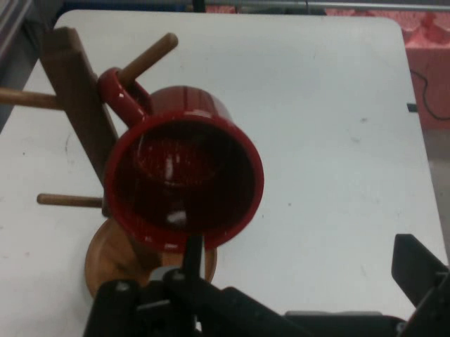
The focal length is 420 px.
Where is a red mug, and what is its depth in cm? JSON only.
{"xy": [185, 175], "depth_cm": 35.3}
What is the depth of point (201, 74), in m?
0.678
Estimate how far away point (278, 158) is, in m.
0.576
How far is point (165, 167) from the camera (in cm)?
34.9
